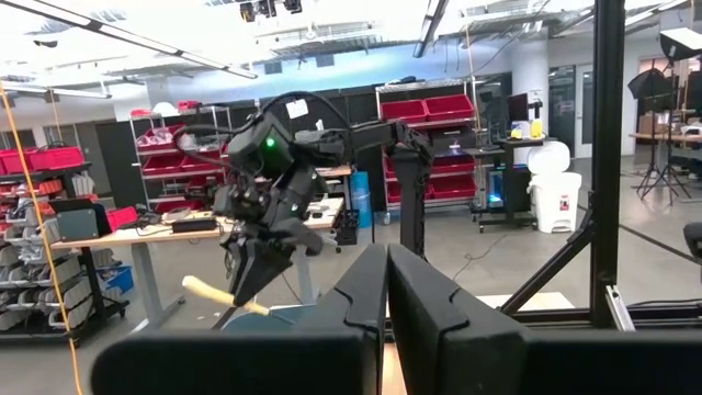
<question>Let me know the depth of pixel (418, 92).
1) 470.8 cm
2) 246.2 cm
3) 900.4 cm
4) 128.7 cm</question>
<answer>1</answer>
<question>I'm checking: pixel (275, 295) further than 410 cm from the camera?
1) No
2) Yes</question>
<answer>1</answer>
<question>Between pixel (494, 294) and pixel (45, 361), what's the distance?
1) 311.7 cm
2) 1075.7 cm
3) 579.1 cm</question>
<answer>1</answer>
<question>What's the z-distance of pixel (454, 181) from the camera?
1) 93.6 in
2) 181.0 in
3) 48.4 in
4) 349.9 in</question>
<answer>2</answer>
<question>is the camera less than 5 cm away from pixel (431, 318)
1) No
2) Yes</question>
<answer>1</answer>
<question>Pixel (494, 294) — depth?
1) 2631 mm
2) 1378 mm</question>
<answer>1</answer>
